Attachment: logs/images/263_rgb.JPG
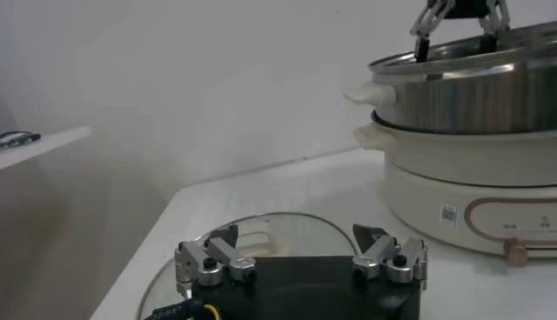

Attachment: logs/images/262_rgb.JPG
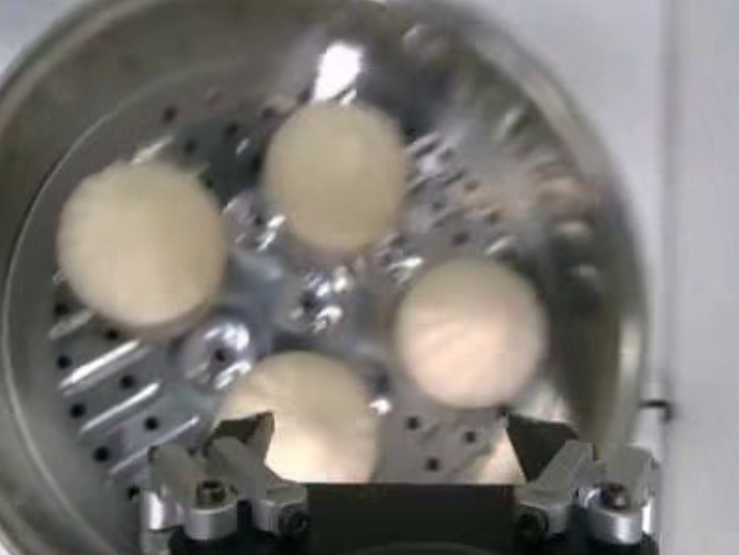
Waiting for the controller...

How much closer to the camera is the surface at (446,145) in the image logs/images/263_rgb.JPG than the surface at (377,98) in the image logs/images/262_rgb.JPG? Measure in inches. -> 1.8 inches
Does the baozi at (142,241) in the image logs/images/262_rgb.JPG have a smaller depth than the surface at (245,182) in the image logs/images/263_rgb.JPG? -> yep
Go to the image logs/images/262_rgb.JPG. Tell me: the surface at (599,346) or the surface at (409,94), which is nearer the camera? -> the surface at (599,346)
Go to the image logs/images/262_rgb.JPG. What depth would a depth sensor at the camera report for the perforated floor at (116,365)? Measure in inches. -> roughly 11.5 inches
